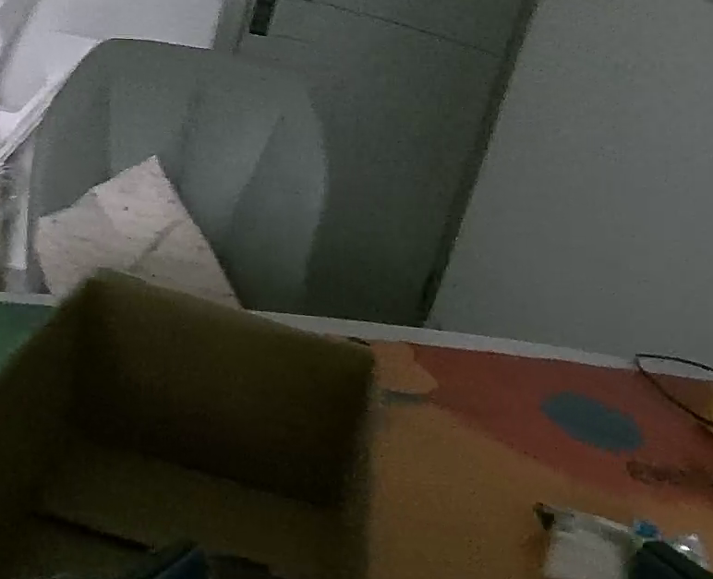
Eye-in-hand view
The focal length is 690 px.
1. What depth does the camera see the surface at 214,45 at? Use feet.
Roughly 5.9 feet.
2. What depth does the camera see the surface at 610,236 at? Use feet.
Roughly 4.8 feet.
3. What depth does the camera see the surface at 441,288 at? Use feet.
Roughly 7.3 feet.
